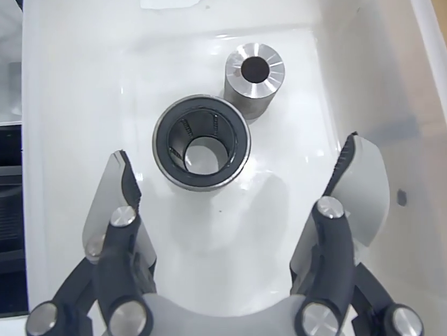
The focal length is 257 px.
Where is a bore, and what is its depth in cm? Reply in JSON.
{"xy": [253, 81], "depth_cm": 16.1}
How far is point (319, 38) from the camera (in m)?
0.219
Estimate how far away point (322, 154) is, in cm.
20.7
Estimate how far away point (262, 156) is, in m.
0.204
